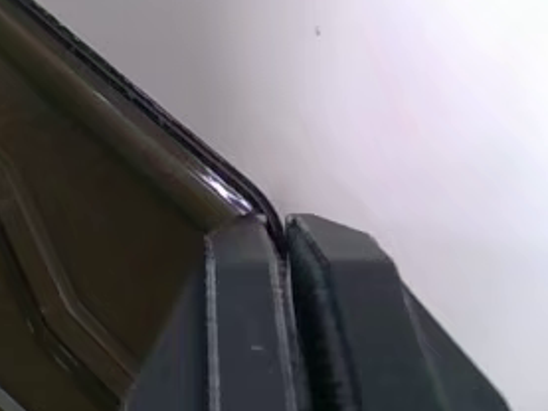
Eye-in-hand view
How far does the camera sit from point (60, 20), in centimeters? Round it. Around 12 cm.
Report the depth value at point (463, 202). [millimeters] Around 113 mm.
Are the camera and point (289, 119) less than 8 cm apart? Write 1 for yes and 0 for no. 0
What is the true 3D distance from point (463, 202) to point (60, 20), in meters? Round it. Around 0.07 m.
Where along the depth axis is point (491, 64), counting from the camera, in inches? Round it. Around 5 in.
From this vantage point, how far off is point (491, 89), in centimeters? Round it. Around 12 cm.
